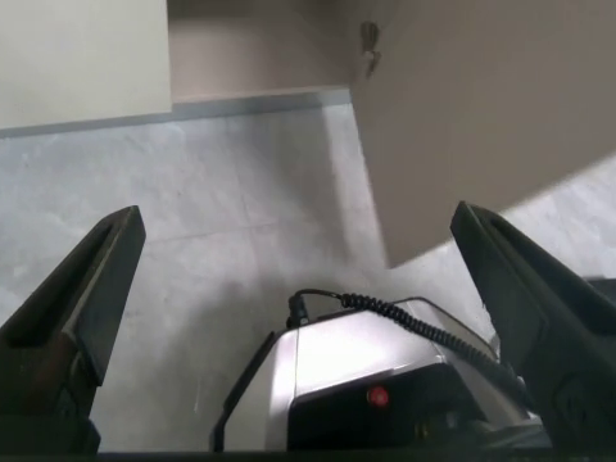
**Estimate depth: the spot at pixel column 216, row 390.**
73 centimeters

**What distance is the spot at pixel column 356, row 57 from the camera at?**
85 centimeters

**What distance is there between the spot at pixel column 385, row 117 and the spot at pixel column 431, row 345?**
41 centimeters

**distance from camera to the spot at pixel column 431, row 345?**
61 centimeters

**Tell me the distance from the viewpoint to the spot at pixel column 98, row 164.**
78 centimeters

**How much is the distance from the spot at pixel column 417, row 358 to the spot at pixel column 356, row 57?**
59 centimeters

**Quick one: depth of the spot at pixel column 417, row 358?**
60 centimeters

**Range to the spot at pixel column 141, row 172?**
80 centimeters

